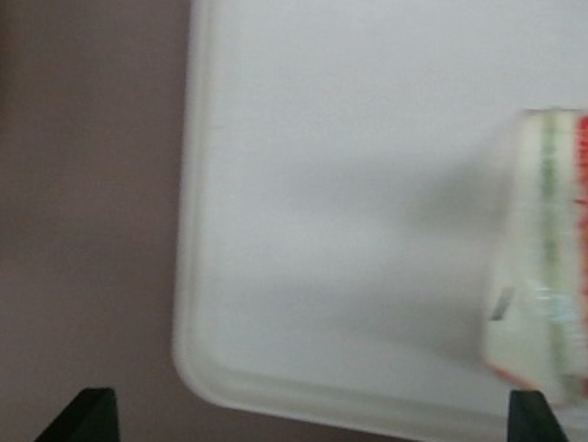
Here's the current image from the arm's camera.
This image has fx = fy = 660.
Input: How much farther from the viewer is pixel (74, 261) than the sandwich located at (570, 261)? [cm] A rough figure will do. Leave out the unit.
Output: 10
Input: If I drew a straight line from the sandwich located at (570, 261) to the tray located at (329, 111), how long would it be? [cm] A rough figure will do. Leave out the unit.
Output: 14
Input: What depth would a depth sensor at the camera report for the tray located at (329, 111)? [cm] A rough figure will do. Leave out the unit.
Output: 35
Input: what depth is pixel (271, 227) at
[cm] A rough figure will do. Leave out the unit.
Output: 37
Input: please estimate depth for pixel (258, 331)
[cm] A rough figure will do. Leave out the unit.
Output: 39
Input: Estimate depth: pixel (251, 157). [cm] A rough figure will do. Leave out the unit.
Output: 37
Input: Looking at this photo, what's the depth of pixel (167, 338)? [cm] A rough figure will do. Leave out the unit.
Output: 41
